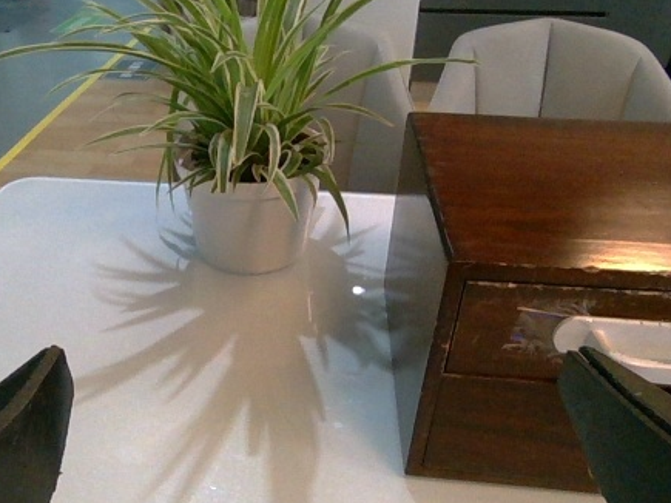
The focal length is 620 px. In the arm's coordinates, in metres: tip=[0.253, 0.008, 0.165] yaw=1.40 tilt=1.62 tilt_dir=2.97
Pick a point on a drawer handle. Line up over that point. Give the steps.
Drawer handle: pixel (656, 343)
Spot straight below the gripper: below the picture
Offset right in the picture ≈ 0.243 m
Offset up in the picture ≈ 0.226 m
Picture right, in the arm's axes = (cos(yaw), sin(yaw)) = (cos(1.40), sin(1.40)) = (0.170, 0.985)
Picture up, in the arm's axes = (-sin(yaw), cos(yaw)) = (-0.985, 0.170)
Move = offset right × picture right + offset up × picture up = 0.243 × (0.170, 0.985) + 0.226 × (-0.985, 0.170) = (-0.181, 0.278) m
New position = tip + move = (0.253, 0.008) + (-0.181, 0.278) = (0.072, 0.286) m
Length of the move = √((-0.181)² + 0.278²) = 0.332 m
Lined up already (within 0.02 m)? 0.332 ≥ 0.02, so no
